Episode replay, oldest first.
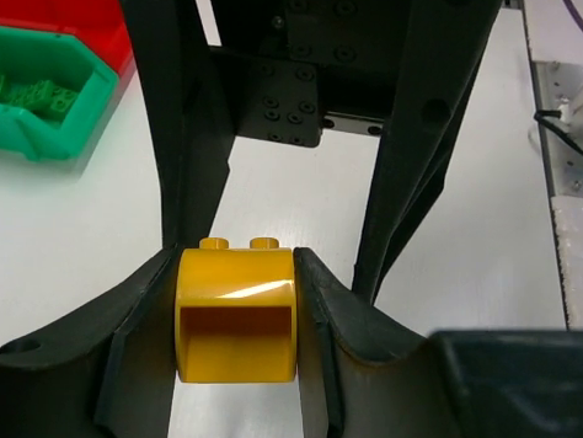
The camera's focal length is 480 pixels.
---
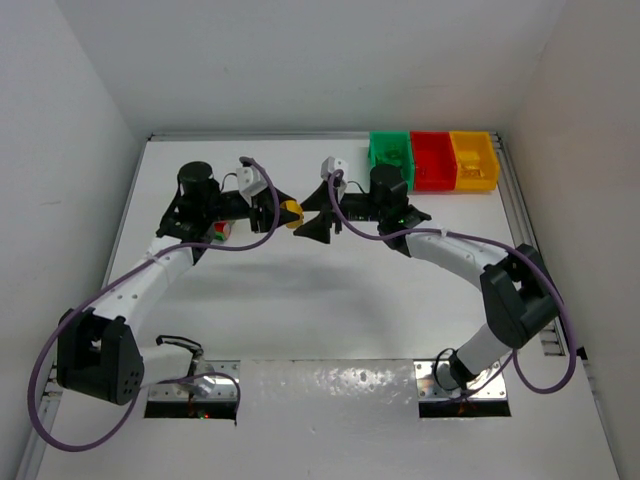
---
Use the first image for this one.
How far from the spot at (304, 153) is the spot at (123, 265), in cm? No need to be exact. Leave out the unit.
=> 22
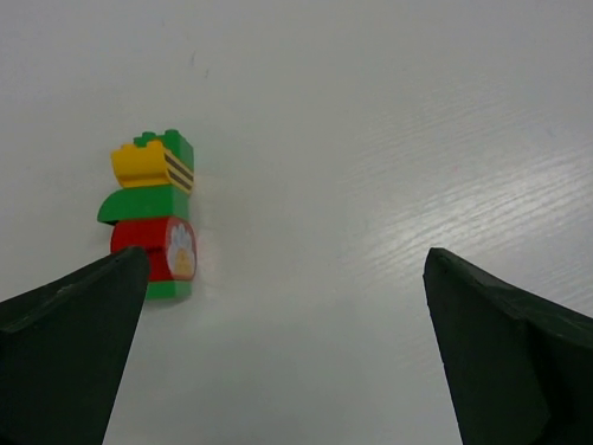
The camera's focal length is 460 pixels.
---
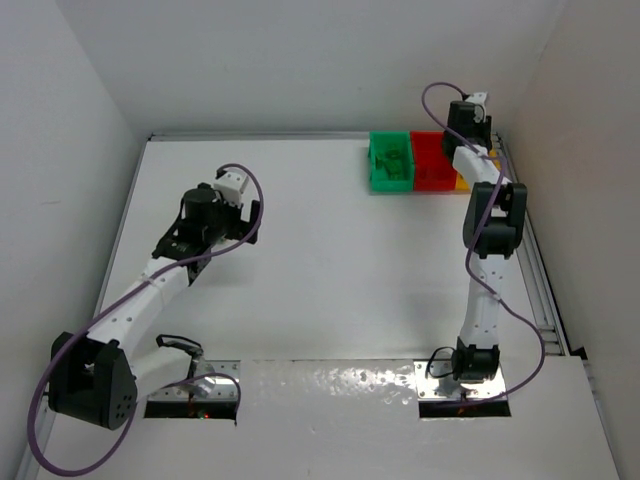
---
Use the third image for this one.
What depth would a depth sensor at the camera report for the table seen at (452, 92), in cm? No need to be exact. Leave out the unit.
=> 32
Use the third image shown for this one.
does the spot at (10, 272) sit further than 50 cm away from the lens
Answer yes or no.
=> No.
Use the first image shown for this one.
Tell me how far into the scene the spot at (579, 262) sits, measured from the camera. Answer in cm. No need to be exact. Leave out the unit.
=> 46
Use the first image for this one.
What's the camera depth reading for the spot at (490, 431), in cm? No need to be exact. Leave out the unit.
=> 3
